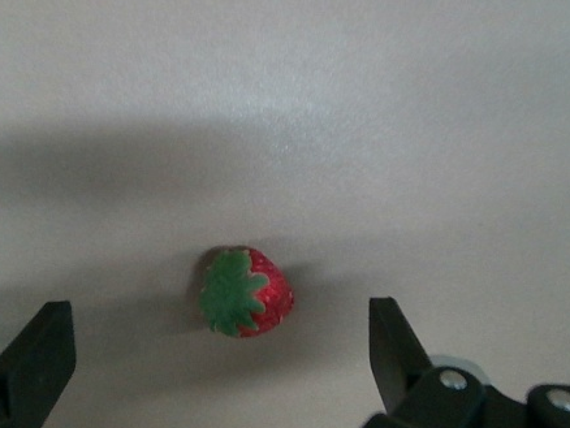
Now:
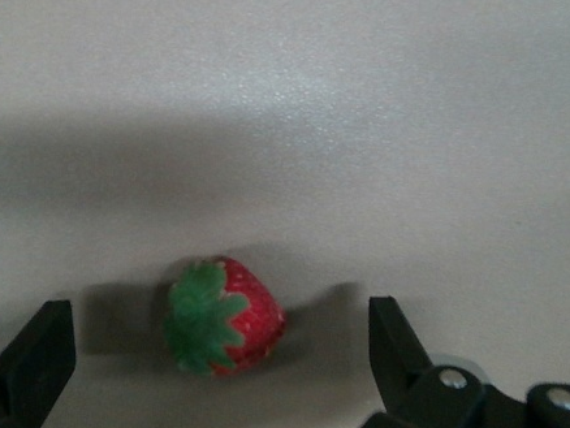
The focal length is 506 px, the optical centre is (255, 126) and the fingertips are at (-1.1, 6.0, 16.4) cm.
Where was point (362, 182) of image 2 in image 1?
[361, 181]
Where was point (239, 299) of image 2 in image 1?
[261, 277]
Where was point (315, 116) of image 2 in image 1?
[313, 124]
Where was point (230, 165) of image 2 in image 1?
[237, 168]
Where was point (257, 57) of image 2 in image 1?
[261, 76]
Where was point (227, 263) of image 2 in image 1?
[250, 251]
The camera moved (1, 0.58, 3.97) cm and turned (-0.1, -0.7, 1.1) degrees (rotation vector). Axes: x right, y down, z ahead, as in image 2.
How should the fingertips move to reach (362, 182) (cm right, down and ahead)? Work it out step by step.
Match in image 1: (361, 181)
Lens distortion: small
Corrected for the turn = (361, 181) rotated by (0.1, 0.7, -1.1) degrees = (368, 178)
Shift in x = 368 - 362 = 6 px, too small to triangulate
Estimated depth ≈ 16.5 cm
Right of the camera = (x - centre x) * depth / focal length = (362 - 255) * 16.5 / 506 = 3.5 cm
Down from the camera = (y - centre y) * depth / focal length = (182 - 126) * 16.5 / 506 = 1.8 cm
Offset = (right, down, depth) - fingertips = (3.5, 1.8, 16.5) - (-1.1, 6.0, 16.4) = (4.6, -4.2, 0.1) cm
Between the fingers? no
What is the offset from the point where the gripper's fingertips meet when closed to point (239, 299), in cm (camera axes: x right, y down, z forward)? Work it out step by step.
Match in image 1: (261, 277)
Lens distortion: small
Corrected for the turn = (261, 277) rotated by (0.1, 0.7, -1.1) degrees = (270, 276)
Shift in x = 270 - 239 = 31 px
Pixels from centre = 270 - 255 = 15 px
Depth = (focal length * move right - pixels from centre * move ahead) / shift = (506 * 1 - 15 * 3.97) / 31 = (506 - 59.55) / 31 = 446.45 / 31 = 14.4 cm
Right of the camera = (x - centre x) * depth / focal length = (239 - 255) * 14.4 / 506 = -0.5 cm
Down from the camera = (y - centre y) * depth / focal length = (299 - 126) * 14.4 / 506 = 4.9 cm
Offset = (right, down, depth) - fingertips = (-0.5, 4.9, 14.4) - (-1.1, 6.0, 16.4) = (0.6, -1.1, -2.0) cm
Between the fingers? maybe
